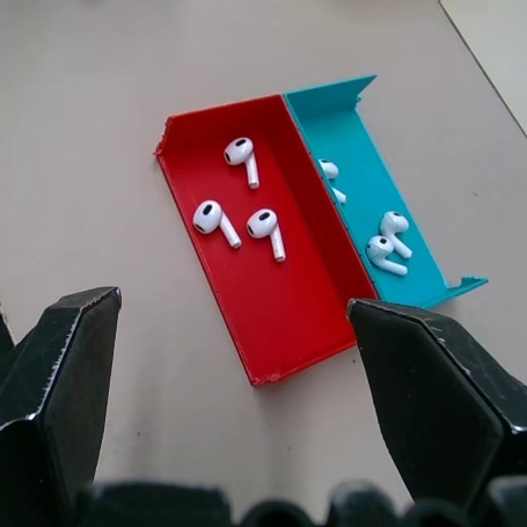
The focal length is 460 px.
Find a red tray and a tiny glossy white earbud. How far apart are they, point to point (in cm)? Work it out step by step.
Red tray: at (284, 309), depth ~ 26.1 cm
Tiny glossy white earbud: at (263, 222), depth ~ 26.1 cm
Difference in the image plane ~ 5.1 cm
Depth difference = 26.1 - 26.1 = 0.0 cm
Straight-line distance = sqrt(difference in the image plane**2 + depth difference**2) = sqrt(5.1**2 + 0.0**2) = 5.1 cm
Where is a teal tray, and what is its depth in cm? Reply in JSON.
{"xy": [332, 130], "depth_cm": 30.7}
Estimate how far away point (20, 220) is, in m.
0.241
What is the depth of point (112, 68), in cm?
28.4
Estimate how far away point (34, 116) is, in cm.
26.2
